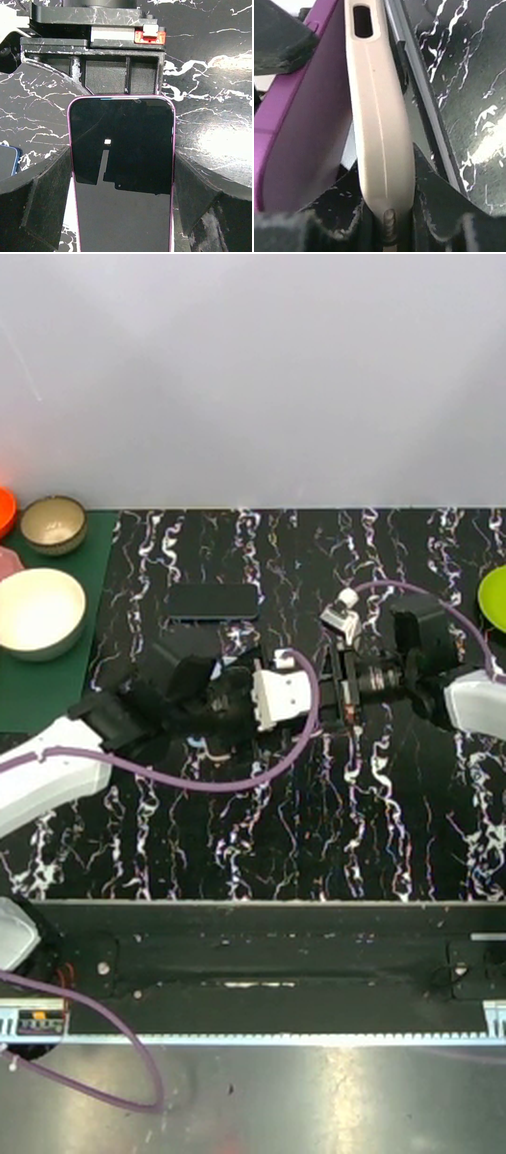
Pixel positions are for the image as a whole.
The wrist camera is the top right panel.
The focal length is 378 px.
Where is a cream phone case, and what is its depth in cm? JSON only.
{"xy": [373, 93], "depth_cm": 8.7}
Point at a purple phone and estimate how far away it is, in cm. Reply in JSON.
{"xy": [293, 141], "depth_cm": 9.9}
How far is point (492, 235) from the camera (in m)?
0.033
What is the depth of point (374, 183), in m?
0.081
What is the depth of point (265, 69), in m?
0.102
